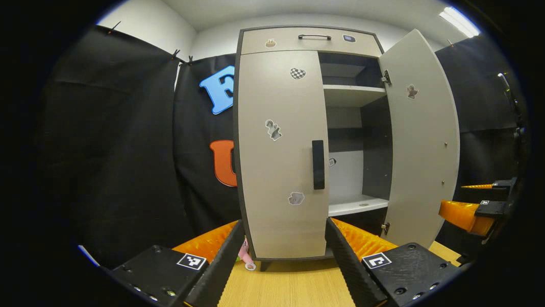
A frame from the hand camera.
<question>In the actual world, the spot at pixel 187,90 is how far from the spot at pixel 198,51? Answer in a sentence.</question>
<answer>Measured in 3D, the distance from the spot at pixel 187,90 to the spot at pixel 198,51 is 0.750 m.</answer>
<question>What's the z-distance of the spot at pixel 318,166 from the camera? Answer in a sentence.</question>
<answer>The spot at pixel 318,166 appears at a camera distance of 0.419 m.</answer>
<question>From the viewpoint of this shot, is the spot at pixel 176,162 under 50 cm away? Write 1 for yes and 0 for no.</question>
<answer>0</answer>
